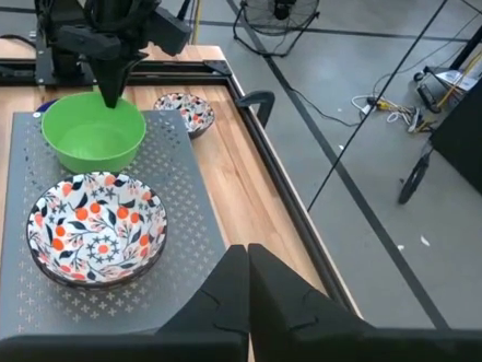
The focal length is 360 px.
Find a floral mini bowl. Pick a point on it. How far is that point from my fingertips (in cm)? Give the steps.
Where the fingertips would meet: at (248, 261), depth: about 10.9 cm
Floral mini bowl: at (97, 219), depth: about 36.0 cm
Ahead = object depth - fingertip depth = 36.0 - 10.9 = 25.1 cm
Right of the fingertips: about -12.8 cm
Down from the fingertips: about 0.0 cm
Distance = sqrt(ahead^2 + right^2 + down^2) = sqrt(25.1^2 + (-12.8)^2 + 0.0^2) = 28.2 cm
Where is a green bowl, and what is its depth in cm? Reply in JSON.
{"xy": [92, 132], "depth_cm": 46.6}
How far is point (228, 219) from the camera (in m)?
0.626
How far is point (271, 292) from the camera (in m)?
0.075
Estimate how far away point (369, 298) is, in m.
1.546
